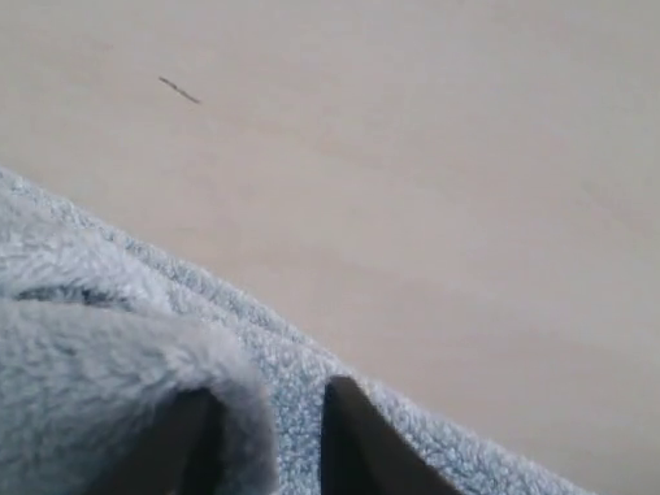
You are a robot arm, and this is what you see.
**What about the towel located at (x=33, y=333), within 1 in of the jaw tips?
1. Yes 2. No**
2. No

